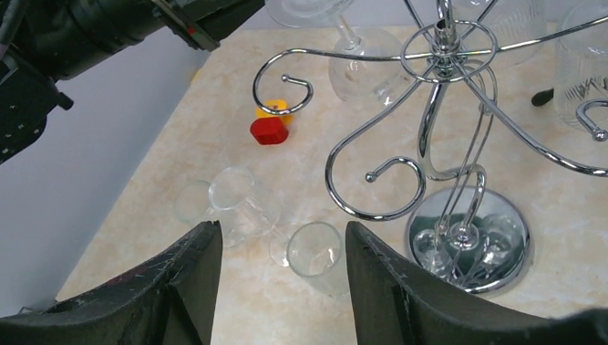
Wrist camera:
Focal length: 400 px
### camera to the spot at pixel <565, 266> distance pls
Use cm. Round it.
45 centimeters from the camera.

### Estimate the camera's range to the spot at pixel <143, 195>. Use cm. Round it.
The depth is 77 centimeters.

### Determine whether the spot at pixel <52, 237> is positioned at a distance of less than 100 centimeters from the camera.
Yes.

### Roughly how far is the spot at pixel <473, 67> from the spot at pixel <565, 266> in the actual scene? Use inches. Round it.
About 13 inches.

